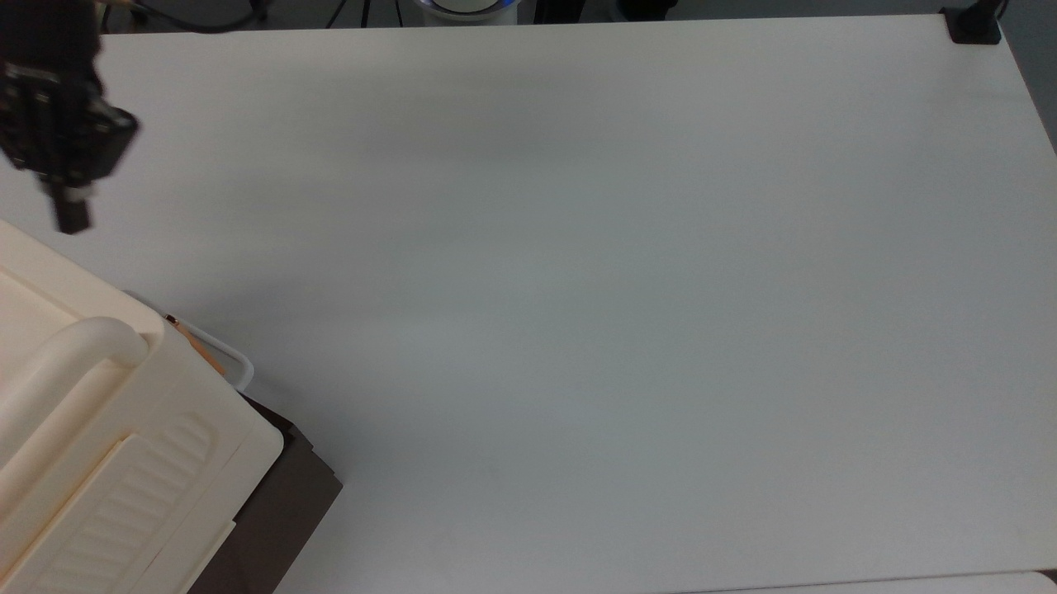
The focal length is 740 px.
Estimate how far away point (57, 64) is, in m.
0.482
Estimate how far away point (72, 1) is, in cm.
47.5
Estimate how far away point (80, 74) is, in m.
0.487
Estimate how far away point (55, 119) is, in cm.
49.9
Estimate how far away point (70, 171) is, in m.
0.514
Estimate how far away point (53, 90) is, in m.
0.491
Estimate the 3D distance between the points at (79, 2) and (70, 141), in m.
0.097
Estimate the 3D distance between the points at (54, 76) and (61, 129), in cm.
3.6
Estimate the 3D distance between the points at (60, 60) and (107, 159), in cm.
7.4
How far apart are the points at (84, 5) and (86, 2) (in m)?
0.002
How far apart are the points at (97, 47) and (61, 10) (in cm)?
3.6
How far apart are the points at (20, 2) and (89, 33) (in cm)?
4.3
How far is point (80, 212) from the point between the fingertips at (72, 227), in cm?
2.1
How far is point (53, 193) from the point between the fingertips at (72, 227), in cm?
3.1
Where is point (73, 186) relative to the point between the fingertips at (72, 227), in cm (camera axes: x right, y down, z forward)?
1.6, -2.7, -2.3
